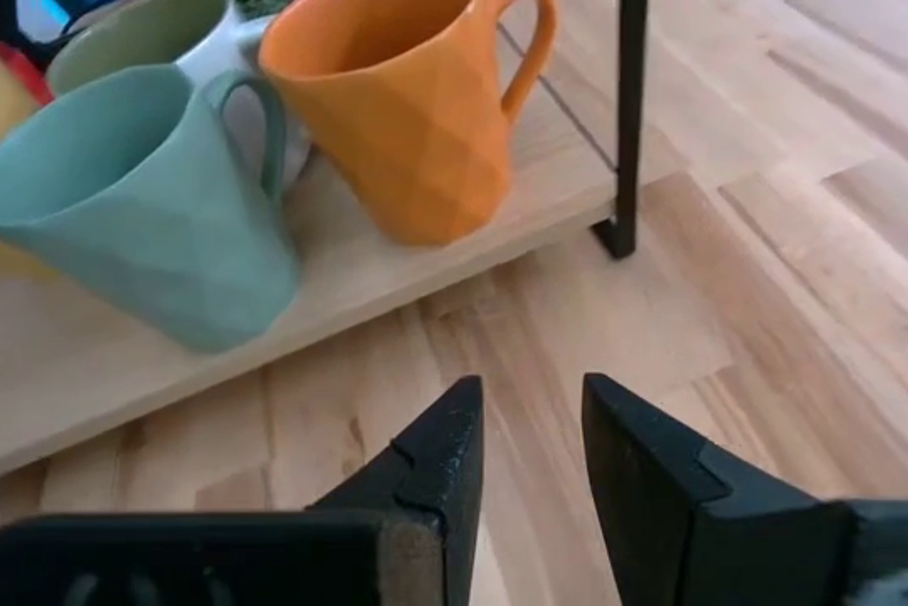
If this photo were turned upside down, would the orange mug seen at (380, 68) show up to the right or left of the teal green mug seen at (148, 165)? left
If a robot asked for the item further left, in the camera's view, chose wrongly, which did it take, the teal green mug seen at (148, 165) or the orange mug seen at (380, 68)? the orange mug
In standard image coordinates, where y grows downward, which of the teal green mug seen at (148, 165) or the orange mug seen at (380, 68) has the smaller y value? the orange mug
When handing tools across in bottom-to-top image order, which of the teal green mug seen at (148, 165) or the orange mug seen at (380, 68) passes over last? the orange mug
